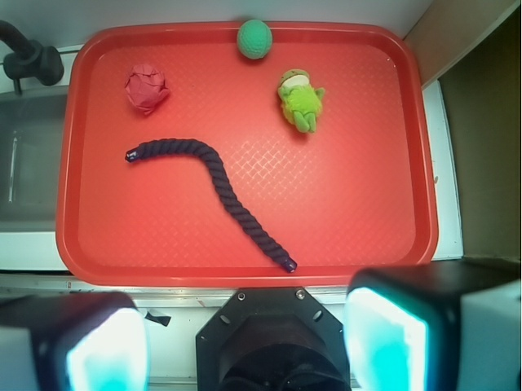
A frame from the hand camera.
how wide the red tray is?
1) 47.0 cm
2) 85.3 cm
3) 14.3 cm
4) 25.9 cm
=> 4
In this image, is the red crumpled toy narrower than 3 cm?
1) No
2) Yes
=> 1
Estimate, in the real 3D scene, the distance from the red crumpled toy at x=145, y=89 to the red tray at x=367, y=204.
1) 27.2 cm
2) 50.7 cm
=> 1
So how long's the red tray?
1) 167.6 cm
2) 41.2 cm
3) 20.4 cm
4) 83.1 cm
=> 2
